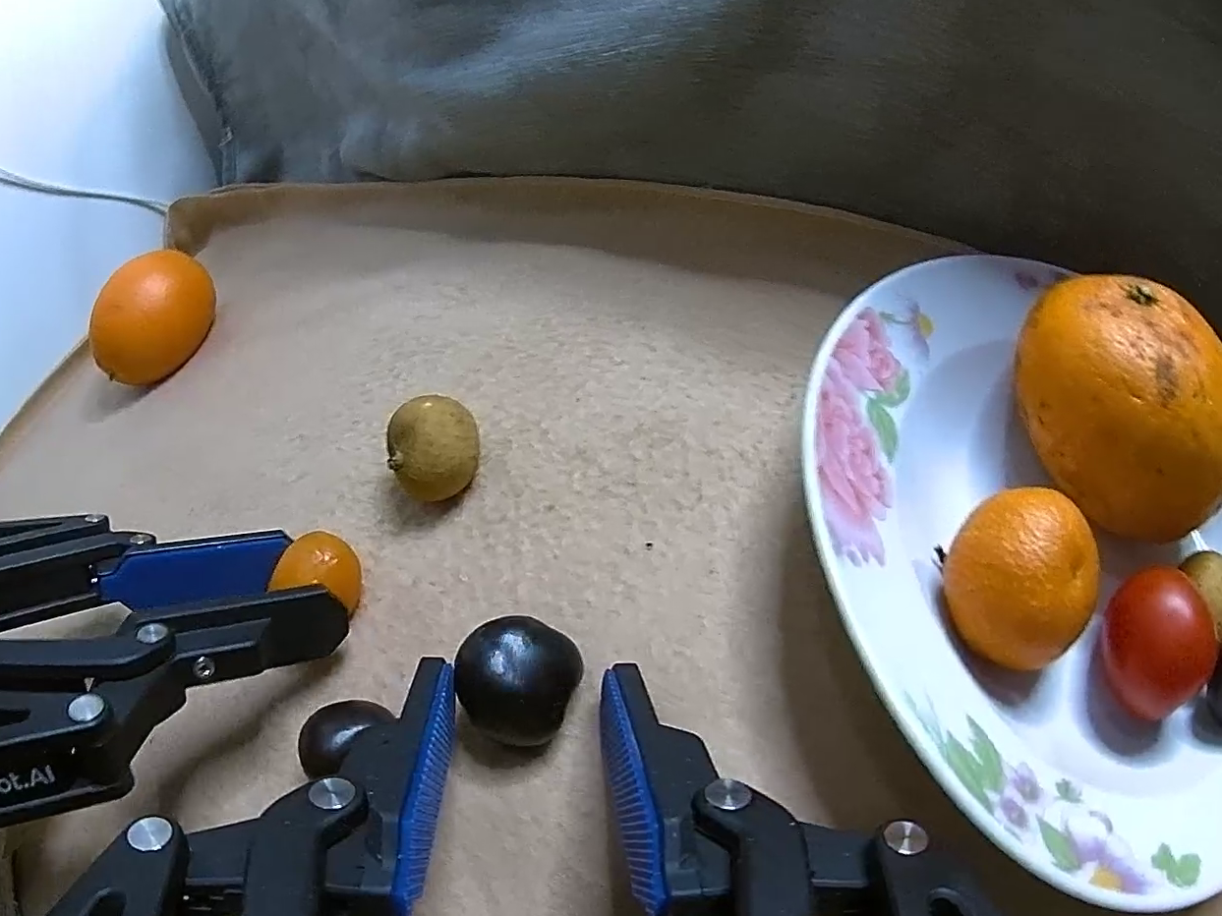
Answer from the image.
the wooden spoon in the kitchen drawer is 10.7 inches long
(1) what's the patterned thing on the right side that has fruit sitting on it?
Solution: a white plate with flowers
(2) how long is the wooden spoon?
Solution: 10.7 inches
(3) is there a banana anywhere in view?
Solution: no, there's no banana
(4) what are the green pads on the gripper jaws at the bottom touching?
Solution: the pads are blue, not green, and they're around a black round fruit
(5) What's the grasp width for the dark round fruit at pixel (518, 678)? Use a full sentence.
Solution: A grasp on the dark round fruit at pixel (518, 678) requires a jaw opening of about 2.5 centimetres.
